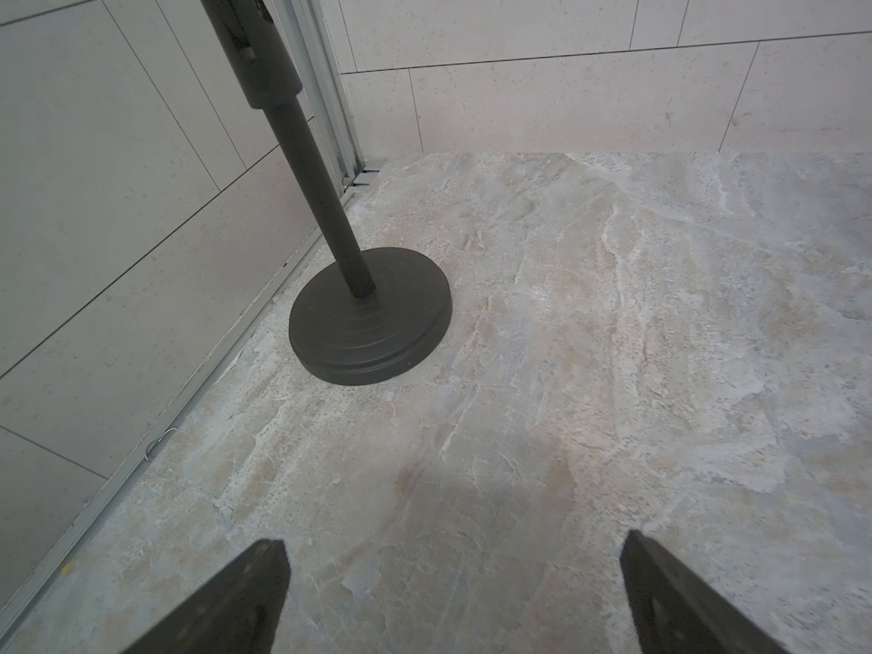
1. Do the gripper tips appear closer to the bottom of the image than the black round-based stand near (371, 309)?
Yes.
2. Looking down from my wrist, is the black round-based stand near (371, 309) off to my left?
yes
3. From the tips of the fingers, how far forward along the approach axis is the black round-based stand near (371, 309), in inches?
Along the tool axis, the black round-based stand near (371, 309) sits beyond the tool tip by 6.1 inches.
